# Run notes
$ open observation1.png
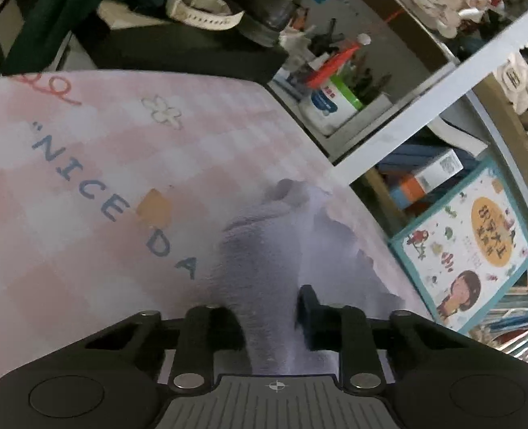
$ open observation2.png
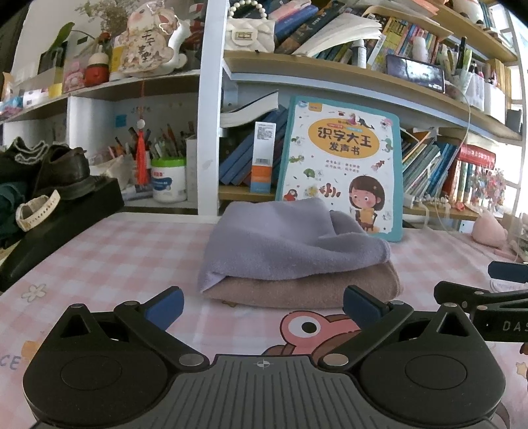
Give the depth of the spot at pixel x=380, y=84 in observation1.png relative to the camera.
59.0 cm
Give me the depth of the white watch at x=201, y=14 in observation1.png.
28.8 cm
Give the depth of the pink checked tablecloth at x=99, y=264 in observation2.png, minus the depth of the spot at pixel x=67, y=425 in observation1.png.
23.2 cm
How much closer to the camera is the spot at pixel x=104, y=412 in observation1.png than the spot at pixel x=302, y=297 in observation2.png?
17.9 cm
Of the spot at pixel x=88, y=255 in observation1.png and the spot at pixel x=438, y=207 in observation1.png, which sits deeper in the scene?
The spot at pixel x=438, y=207 in observation1.png
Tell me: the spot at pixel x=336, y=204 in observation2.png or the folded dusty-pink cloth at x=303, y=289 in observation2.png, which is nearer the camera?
The folded dusty-pink cloth at x=303, y=289 in observation2.png
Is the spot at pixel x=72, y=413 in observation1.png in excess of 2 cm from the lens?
Yep
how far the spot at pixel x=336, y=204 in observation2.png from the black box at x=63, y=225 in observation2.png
47.5 cm
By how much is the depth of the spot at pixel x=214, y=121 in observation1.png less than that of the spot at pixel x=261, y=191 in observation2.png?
21.9 cm
